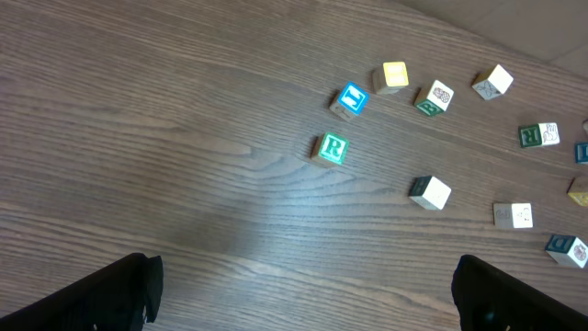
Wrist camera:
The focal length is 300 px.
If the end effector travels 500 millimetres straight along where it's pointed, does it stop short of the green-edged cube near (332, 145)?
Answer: No
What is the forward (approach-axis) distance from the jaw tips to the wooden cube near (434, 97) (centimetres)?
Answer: 30.0
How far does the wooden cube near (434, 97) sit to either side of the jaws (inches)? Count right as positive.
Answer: 6.9
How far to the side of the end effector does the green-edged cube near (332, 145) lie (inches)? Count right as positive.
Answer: 1.7
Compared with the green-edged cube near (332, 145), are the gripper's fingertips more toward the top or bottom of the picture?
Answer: Bottom
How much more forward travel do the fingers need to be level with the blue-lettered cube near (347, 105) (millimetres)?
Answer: 269
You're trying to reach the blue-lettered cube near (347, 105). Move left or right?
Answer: right
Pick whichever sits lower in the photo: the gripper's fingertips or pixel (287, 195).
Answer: The gripper's fingertips
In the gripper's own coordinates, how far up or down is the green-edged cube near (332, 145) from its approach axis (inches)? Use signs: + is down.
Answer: 2.1
